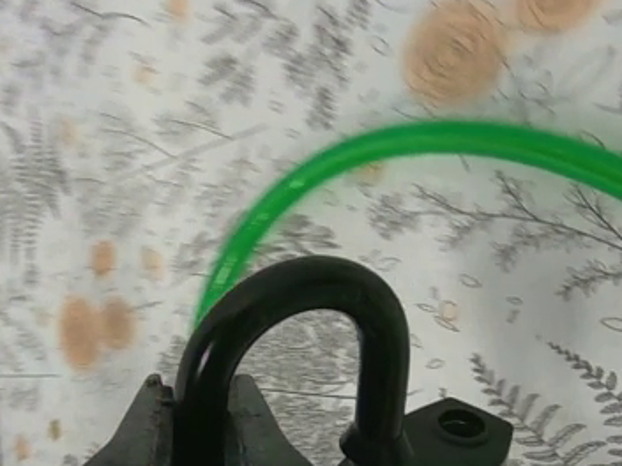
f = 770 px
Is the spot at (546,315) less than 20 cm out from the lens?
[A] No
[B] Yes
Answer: [A] No
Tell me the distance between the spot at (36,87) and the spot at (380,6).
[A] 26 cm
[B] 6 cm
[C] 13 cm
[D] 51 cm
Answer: [A] 26 cm
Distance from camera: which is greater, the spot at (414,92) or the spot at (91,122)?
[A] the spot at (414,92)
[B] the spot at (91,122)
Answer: [B] the spot at (91,122)
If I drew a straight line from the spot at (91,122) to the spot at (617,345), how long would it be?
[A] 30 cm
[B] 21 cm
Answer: [A] 30 cm
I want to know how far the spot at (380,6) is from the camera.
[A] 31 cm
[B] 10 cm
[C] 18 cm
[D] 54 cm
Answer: [A] 31 cm
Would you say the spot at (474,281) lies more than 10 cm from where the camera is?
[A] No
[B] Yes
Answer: [B] Yes
